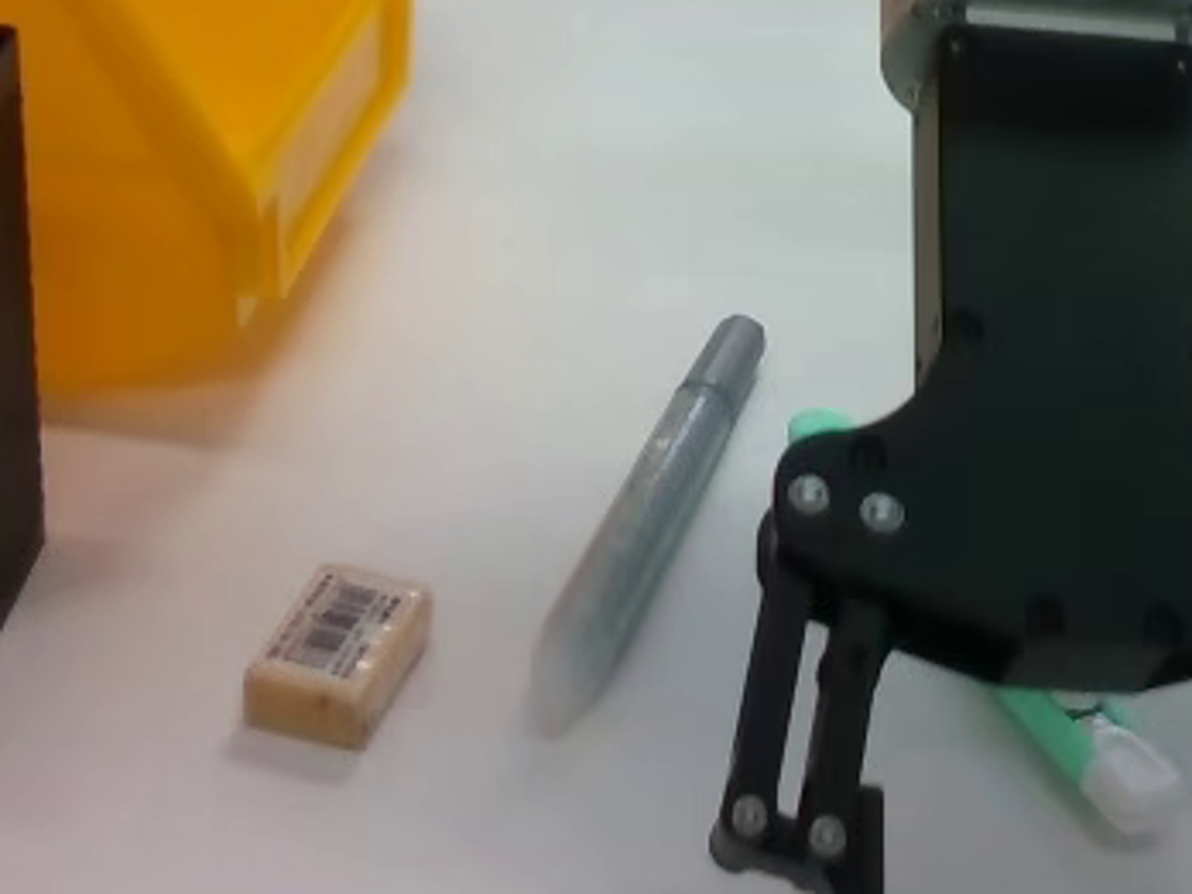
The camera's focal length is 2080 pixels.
In the wrist camera image, does the eraser need to be moved right or left to be at the grey glue?
(A) left (B) right
B

Hey, can you tell me if the eraser is narrower than 2 inches?
(A) No (B) Yes
B

is the eraser down or up from the grey glue in the frame
(A) down (B) up
A

